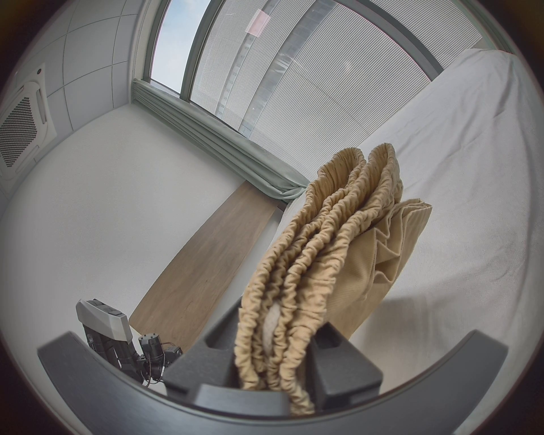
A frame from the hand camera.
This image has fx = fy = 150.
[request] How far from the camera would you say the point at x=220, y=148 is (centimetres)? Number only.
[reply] 121.7
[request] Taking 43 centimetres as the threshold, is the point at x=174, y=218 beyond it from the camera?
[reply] yes
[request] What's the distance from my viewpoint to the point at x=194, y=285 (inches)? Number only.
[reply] 31.1
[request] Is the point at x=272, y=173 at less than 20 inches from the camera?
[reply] no
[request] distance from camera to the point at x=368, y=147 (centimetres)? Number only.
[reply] 66.4
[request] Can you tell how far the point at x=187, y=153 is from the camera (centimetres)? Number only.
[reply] 126.5
